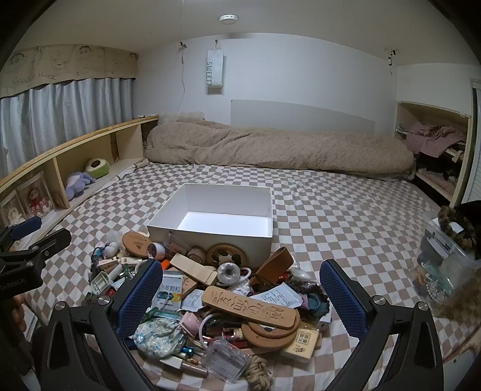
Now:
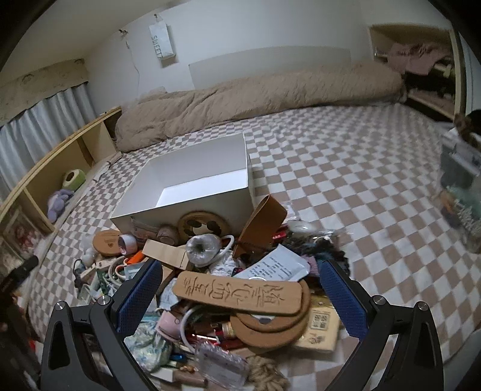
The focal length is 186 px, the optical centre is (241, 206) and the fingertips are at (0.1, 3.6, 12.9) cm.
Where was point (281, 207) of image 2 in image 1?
[290, 257]
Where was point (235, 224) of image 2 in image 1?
[253, 261]
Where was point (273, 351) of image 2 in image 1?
[268, 353]
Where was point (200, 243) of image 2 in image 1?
[230, 268]
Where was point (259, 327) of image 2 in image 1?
[263, 333]
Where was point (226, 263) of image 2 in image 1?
[243, 287]
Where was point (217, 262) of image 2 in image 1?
[237, 285]
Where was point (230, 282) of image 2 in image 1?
[247, 300]
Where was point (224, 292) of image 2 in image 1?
[242, 306]
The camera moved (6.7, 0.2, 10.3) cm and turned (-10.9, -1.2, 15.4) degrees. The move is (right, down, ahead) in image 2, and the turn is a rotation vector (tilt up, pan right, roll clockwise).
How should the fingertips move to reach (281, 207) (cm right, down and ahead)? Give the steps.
Match in image 1: (290, 257)
Lens distortion: too large to triangulate
Estimated depth ≈ 28.8 cm
Right of the camera = (x − centre x) × depth ÷ focal length = (281 − 241) × 28.8 ÷ 186 = 6.2 cm
Down from the camera = (y − centre y) × depth ÷ focal length = (207 − 206) × 28.8 ÷ 186 = 0.2 cm
From the fingertips = (right, down, depth) − fingertips = (6.2, 0.2, 28.8) − (0.1, 3.6, 12.9) = (6.1, -3.4, 15.9) cm
Would the fingertips close on that exact spot? no
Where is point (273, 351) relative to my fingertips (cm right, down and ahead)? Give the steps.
Match in image 1: (268, 353)
Lens distortion: too large to triangulate
Estimated depth ≈ 18.7 cm
Right of the camera ≈ 4.2 cm
Down from the camera ≈ 19.0 cm
From the fingertips = (right, down, depth) − fingertips = (4.2, 19.0, 18.7) − (0.1, 3.6, 12.9) = (4.1, 15.4, 5.8) cm
Would the fingertips close on that exact spot? no
